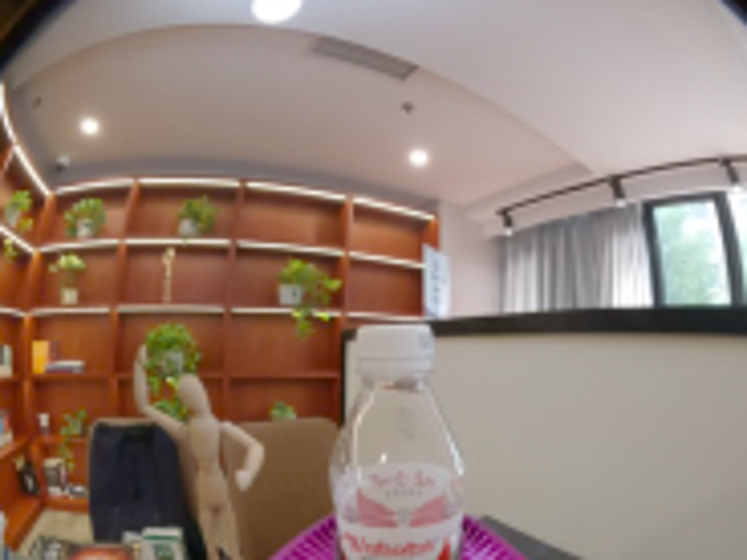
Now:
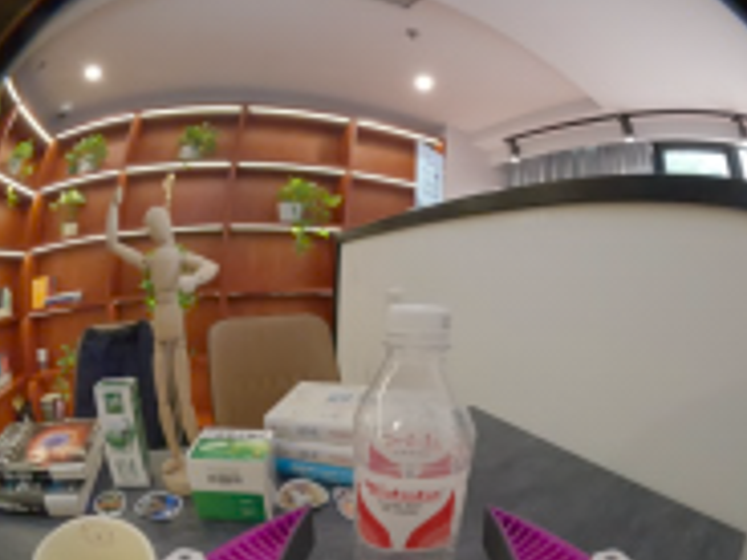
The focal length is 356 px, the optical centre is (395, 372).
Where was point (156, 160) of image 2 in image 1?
[155, 233]
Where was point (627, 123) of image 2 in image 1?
[618, 185]
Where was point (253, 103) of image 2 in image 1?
[251, 179]
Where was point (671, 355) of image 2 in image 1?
[671, 475]
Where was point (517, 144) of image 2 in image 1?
[510, 215]
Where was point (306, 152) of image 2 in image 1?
[304, 230]
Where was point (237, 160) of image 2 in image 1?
[236, 238]
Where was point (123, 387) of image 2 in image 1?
[172, 541]
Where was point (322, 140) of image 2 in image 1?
[319, 217]
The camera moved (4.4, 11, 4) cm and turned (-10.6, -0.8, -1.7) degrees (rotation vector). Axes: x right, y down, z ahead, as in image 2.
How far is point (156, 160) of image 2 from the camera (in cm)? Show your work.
Match in image 1: (155, 233)
Lens distortion: too large to triangulate
Estimated depth ~ 163.9 cm
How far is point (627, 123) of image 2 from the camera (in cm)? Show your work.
Match in image 1: (618, 185)
Lens distortion: too large to triangulate
Estimated depth ~ 143.1 cm
